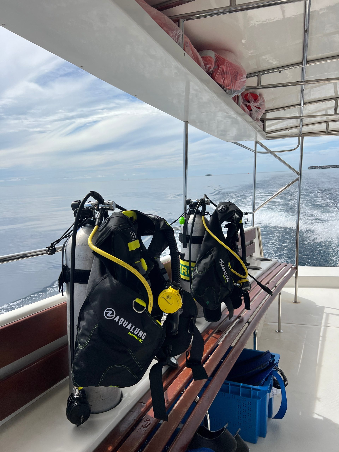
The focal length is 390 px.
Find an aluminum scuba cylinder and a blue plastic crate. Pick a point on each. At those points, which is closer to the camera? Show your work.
Aluminum scuba cylinder: pixel (85, 263), depth ≈ 127.1 cm
Blue plastic crate: pixel (243, 404), depth ≈ 195.0 cm
Comparison: 127.1 < 195.0
Closer: aluminum scuba cylinder
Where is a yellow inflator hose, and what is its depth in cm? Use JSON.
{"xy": [124, 265], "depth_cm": 115.5}
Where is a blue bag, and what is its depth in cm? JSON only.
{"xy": [260, 374], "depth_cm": 204.5}
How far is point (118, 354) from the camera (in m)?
1.17
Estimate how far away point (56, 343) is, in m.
1.54
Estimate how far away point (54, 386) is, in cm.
150.2
